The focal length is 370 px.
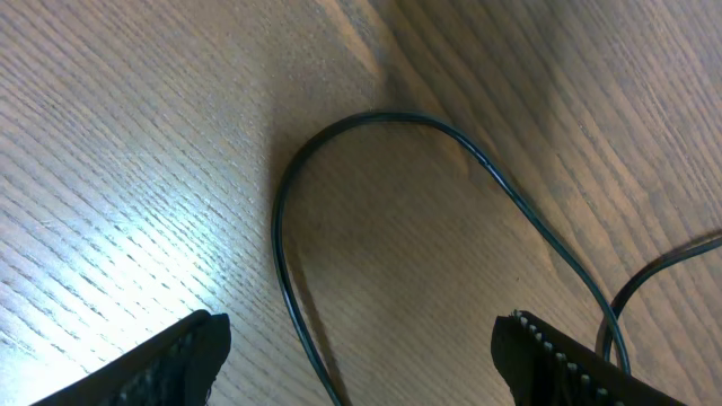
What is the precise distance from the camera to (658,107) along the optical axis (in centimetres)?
19.9

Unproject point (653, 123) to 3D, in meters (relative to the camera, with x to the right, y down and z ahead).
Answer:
(0.159, -0.044, 0.199)

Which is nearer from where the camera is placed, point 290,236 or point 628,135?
point 290,236

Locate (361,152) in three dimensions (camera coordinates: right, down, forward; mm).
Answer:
(-1, -23, 166)

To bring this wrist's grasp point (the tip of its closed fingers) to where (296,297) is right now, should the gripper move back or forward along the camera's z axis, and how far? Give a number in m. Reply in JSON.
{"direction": "forward", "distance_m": 0.073}

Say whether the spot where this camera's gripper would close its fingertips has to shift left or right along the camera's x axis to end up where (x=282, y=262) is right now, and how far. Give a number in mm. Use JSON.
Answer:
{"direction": "left", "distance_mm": 36}

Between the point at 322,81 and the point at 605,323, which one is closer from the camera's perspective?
the point at 322,81

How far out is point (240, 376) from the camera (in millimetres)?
168

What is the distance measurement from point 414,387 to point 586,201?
13.4 centimetres

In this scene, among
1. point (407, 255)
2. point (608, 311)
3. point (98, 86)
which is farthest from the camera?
point (608, 311)

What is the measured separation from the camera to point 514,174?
18.5cm

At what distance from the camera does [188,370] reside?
0.267 ft

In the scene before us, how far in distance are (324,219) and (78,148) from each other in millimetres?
101

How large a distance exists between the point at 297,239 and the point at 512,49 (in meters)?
0.14

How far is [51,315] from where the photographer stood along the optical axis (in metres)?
0.15

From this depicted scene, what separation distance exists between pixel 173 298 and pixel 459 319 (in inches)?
5.39

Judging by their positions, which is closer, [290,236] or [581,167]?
[290,236]

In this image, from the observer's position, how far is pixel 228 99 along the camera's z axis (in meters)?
0.15

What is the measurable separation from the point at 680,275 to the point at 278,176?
24.2cm

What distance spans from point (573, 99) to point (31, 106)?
0.783 ft

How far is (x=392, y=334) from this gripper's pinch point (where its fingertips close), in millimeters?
93

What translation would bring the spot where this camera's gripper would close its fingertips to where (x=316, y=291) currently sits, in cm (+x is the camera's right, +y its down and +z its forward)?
(-2.1, 0.7, 7.5)

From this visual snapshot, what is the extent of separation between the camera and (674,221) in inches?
8.33

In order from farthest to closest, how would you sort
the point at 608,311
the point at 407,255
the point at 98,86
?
1. the point at 608,311
2. the point at 407,255
3. the point at 98,86

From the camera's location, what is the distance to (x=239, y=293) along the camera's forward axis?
16.3 centimetres

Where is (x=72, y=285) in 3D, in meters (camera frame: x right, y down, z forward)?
(-0.118, 0.033, 0.147)

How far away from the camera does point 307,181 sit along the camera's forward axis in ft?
0.53
